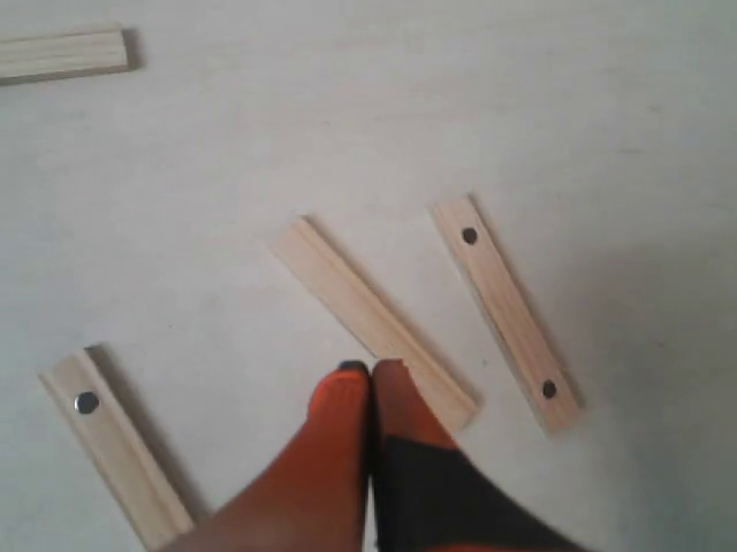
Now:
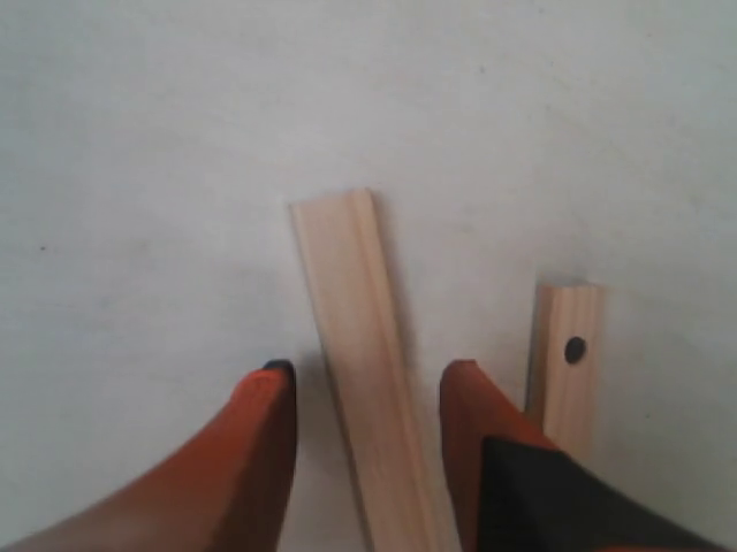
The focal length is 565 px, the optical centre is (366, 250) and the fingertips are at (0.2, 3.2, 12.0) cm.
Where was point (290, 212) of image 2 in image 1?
[271, 250]
